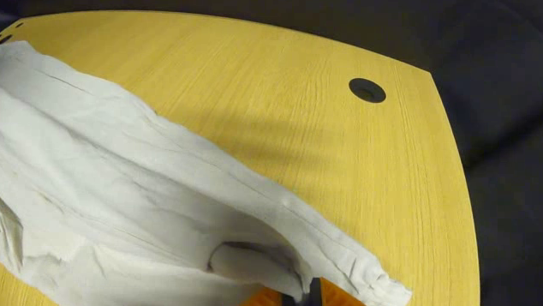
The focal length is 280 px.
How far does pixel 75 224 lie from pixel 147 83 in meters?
0.226

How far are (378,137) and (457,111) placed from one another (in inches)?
12.76

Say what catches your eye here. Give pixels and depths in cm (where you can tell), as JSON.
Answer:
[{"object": "trousers", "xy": [104, 174]}, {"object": "table", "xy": [275, 131], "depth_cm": 29.1}]

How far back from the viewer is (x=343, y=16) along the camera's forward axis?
1.274ft

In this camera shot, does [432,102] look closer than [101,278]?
No

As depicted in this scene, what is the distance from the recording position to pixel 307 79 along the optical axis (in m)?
0.363

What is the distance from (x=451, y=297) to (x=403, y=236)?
0.309 ft

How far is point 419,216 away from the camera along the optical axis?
0.249 meters

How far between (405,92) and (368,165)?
0.664 feet

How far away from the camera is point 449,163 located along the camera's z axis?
0.308 metres

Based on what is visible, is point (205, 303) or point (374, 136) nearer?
point (205, 303)

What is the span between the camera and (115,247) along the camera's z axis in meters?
0.144

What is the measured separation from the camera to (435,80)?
1.584 feet

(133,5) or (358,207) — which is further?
(133,5)

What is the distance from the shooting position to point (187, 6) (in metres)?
0.397

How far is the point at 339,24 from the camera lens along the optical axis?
40.5cm

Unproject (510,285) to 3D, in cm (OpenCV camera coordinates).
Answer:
(50.3, 31.9, 34.7)

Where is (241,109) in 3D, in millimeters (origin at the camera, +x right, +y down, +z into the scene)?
(-35, -56, 305)
